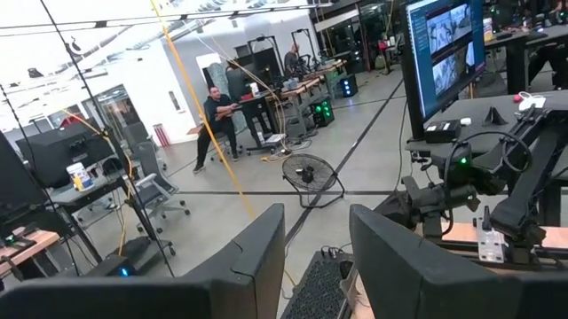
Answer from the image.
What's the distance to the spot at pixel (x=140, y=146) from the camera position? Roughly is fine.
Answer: About 346 cm from the camera.
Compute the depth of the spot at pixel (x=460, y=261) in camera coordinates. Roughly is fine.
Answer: The spot at pixel (x=460, y=261) sits about 6 cm away.
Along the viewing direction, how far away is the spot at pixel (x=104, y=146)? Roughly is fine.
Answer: 248 cm from the camera.
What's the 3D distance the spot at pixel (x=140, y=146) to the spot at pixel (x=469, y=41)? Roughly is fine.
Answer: Best guess: 340 cm.
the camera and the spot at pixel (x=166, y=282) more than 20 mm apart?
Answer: Yes.
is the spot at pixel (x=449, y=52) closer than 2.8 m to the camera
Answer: Yes.
